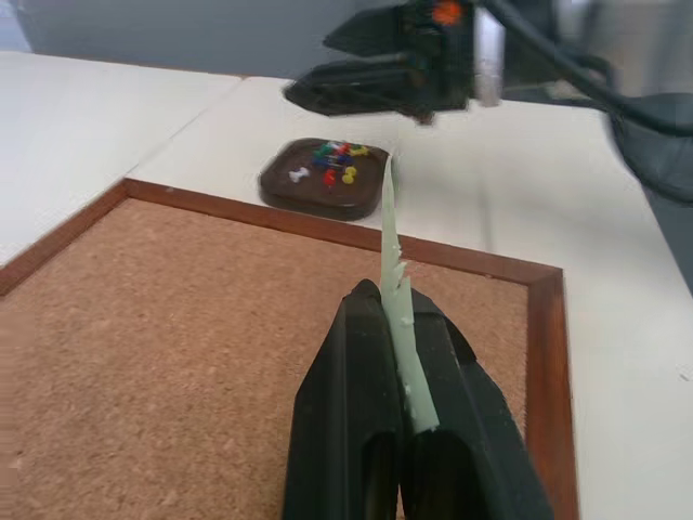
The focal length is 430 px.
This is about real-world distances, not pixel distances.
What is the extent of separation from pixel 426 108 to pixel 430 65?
0.025 meters

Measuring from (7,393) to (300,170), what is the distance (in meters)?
0.219

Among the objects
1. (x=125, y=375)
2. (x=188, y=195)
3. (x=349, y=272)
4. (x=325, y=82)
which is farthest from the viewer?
(x=188, y=195)

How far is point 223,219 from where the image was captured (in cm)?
27.0

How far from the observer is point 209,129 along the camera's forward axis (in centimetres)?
39.9

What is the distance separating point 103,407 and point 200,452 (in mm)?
48

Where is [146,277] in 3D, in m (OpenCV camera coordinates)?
(-0.108, 0.008, 0.229)

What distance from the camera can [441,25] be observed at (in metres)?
0.211

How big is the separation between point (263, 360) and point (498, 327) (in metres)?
0.112

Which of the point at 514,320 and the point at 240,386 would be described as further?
the point at 514,320

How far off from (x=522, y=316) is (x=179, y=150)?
0.306 metres

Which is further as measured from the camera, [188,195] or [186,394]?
[188,195]

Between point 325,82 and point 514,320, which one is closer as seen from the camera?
point 514,320

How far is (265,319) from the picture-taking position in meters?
0.208

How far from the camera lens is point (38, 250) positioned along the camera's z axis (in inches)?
9.55

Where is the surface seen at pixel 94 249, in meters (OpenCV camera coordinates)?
(-0.147, -0.008, 0.247)

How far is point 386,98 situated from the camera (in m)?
0.250

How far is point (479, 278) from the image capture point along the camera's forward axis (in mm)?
231

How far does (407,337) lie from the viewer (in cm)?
7.1

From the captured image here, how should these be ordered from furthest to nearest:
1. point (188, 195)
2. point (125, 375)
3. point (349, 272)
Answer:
point (188, 195) > point (349, 272) > point (125, 375)

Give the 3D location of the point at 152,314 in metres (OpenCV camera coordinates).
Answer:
(-0.096, 0.025, 0.209)

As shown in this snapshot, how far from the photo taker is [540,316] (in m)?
0.209

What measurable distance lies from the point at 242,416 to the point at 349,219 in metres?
0.155
